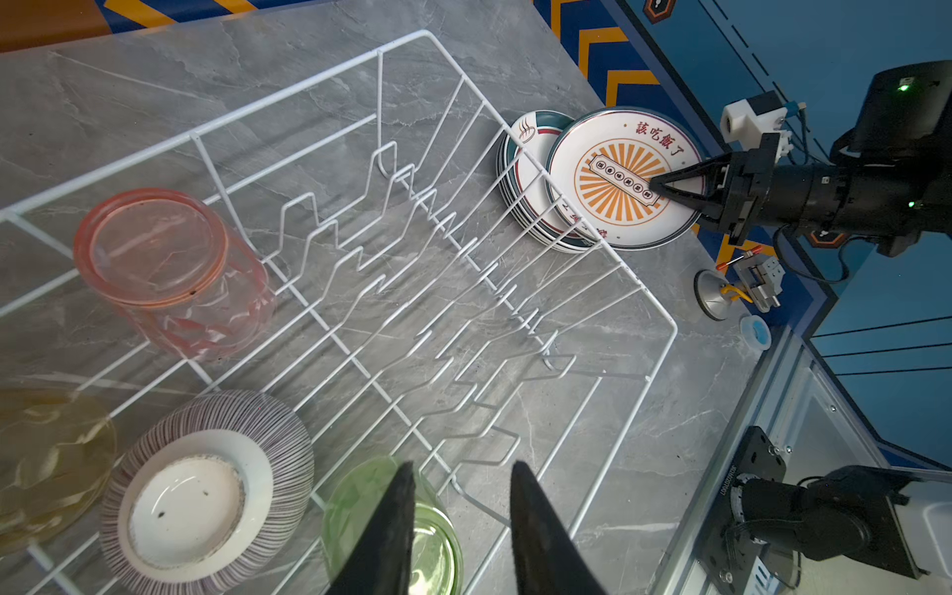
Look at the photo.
Question: Sorting the green tumbler at (361, 495) and the pink tumbler at (170, 268) by pixel x in descending order, which comes first, the pink tumbler at (170, 268) or the green tumbler at (361, 495)?
Answer: the green tumbler

Question: To touch the green tumbler at (361, 495) and then the pink tumbler at (170, 268), should the gripper travel to the left or right?
Answer: left

Question: Suppose the robot wants the striped white bowl at (206, 495) to leave its view as fast as possible. Should it rotate the camera left or right?
Answer: right

Question: To set a cup down as far from the striped white bowl at (206, 495) as possible, which side of the image should it go on, right or left?
Answer: right

